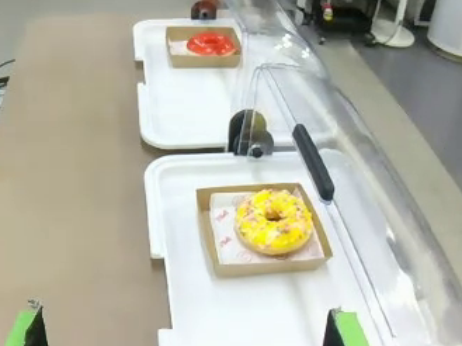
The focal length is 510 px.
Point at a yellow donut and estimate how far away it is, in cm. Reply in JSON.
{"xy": [275, 227], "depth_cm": 59.3}
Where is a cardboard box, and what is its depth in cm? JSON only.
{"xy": [288, 263], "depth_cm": 56.8}
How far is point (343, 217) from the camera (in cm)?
38.6
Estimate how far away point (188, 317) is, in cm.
53.1
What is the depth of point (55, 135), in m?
0.79
